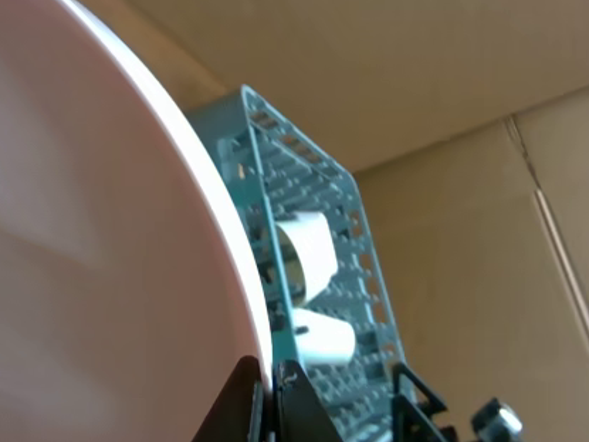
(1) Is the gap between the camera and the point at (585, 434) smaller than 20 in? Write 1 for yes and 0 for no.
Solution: 0
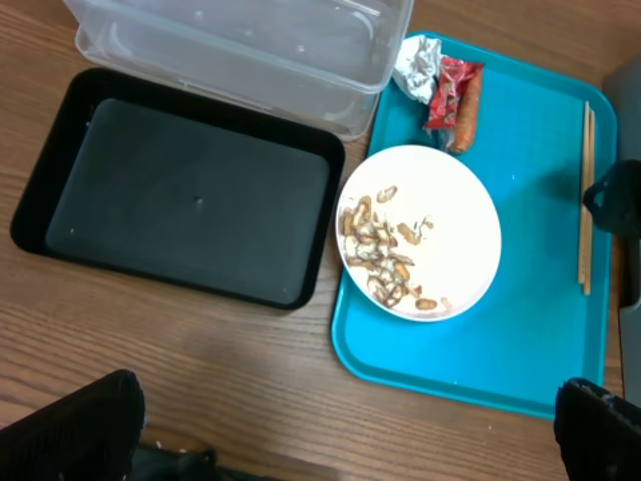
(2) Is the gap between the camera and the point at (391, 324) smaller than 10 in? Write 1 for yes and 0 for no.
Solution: 0
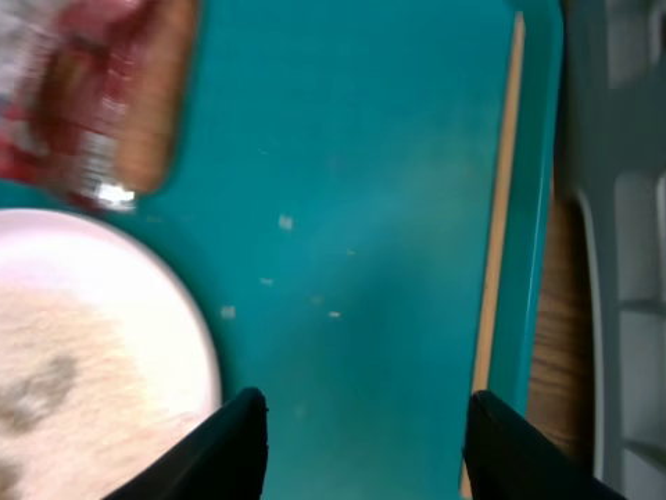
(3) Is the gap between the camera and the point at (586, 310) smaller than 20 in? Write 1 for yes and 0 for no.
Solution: 1
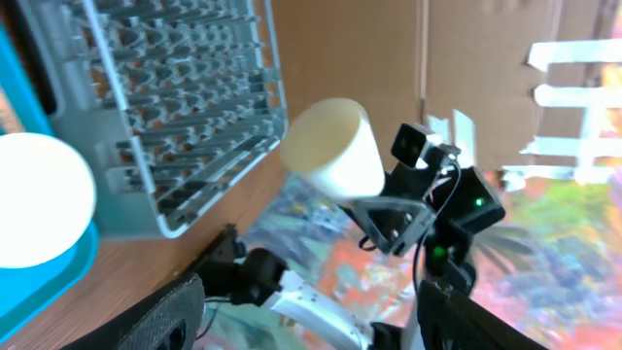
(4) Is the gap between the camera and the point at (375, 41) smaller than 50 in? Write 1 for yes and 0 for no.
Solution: 1
